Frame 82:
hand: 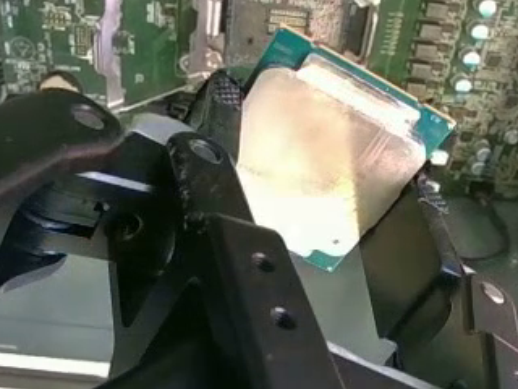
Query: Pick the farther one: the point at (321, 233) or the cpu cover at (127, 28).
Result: the cpu cover at (127, 28)
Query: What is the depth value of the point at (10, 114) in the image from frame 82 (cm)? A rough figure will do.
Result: 9 centimetres
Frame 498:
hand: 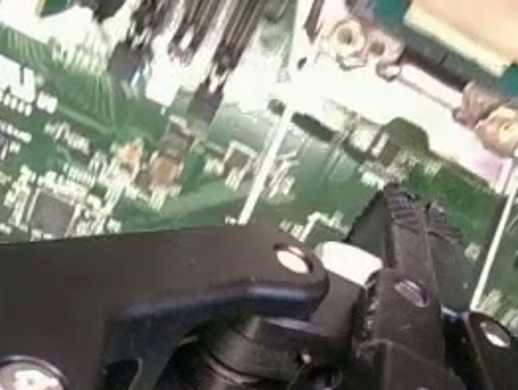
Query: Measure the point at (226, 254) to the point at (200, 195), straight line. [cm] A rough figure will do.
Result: 12 centimetres
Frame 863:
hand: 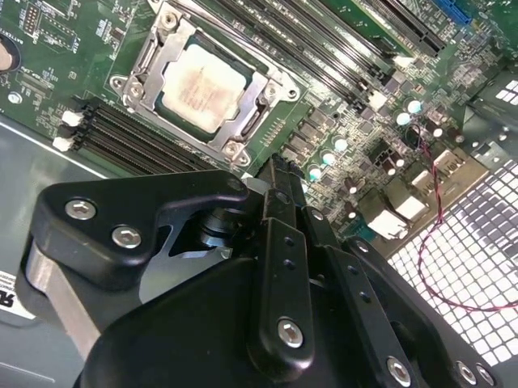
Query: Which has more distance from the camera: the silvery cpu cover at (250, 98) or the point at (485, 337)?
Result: the silvery cpu cover at (250, 98)
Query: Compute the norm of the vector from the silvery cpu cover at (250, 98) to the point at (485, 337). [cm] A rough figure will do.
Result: 17 centimetres
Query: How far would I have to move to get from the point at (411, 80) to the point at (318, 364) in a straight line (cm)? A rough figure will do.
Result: 18 centimetres
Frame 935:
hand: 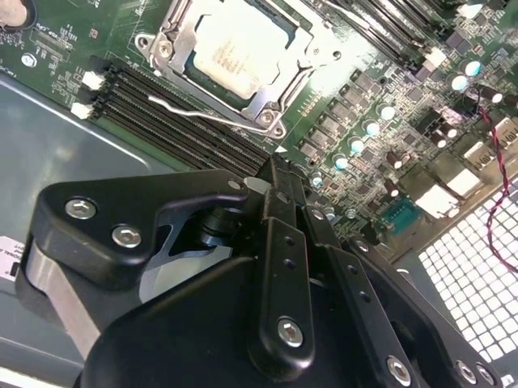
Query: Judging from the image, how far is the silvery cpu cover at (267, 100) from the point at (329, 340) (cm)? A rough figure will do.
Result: 15 centimetres
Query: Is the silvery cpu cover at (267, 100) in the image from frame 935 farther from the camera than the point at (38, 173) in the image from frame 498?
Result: no
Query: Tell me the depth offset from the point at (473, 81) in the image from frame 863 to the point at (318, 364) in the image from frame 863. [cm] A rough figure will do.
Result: -13 centimetres
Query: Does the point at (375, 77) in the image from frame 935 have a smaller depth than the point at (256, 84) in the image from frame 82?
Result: no
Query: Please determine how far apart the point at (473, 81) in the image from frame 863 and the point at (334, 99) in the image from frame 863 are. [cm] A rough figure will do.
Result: 8 centimetres
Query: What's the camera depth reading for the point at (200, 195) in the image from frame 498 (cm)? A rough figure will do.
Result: 22 centimetres
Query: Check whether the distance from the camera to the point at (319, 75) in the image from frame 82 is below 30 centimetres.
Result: yes
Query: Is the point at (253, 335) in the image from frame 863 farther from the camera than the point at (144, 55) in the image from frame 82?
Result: no
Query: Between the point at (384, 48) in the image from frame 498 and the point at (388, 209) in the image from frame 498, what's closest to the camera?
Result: the point at (388, 209) in the image from frame 498
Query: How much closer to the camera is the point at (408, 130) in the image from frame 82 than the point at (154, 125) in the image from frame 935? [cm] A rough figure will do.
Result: 6 centimetres
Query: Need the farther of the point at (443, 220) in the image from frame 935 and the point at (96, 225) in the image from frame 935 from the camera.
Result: the point at (443, 220) in the image from frame 935
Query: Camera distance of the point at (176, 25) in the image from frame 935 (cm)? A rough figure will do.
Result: 17 centimetres
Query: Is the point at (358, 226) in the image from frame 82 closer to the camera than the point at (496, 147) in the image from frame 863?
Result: yes
